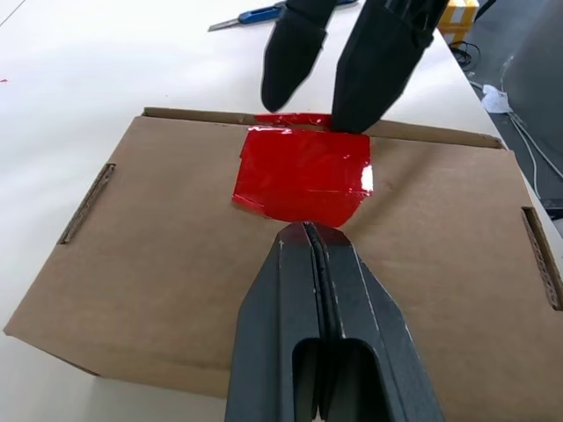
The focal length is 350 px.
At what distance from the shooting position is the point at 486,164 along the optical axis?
125 millimetres

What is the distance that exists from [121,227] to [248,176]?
0.04 meters

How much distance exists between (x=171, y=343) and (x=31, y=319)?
4.1 centimetres

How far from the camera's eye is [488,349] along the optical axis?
3.41 inches

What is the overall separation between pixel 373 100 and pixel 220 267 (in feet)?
0.27

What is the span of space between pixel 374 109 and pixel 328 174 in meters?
0.03

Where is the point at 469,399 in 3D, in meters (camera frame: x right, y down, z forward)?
(0.044, 0.044, 0.080)

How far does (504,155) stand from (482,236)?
0.134 ft

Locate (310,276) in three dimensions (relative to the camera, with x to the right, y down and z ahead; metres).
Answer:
(0.006, 0.012, 0.067)

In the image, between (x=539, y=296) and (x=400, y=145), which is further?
(x=400, y=145)

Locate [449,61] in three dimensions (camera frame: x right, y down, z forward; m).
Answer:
(0.142, -0.128, 0.289)

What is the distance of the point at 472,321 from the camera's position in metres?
0.09

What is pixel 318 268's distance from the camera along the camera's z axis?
6.9 centimetres

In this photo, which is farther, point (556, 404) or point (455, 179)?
point (455, 179)

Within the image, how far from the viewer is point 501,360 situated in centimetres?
8.5

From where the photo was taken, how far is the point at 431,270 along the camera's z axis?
0.10 m

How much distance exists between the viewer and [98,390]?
0.454 feet

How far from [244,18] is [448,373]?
347 mm

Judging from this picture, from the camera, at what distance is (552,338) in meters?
0.09

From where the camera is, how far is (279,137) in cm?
12.8

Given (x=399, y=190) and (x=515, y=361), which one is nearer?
(x=515, y=361)
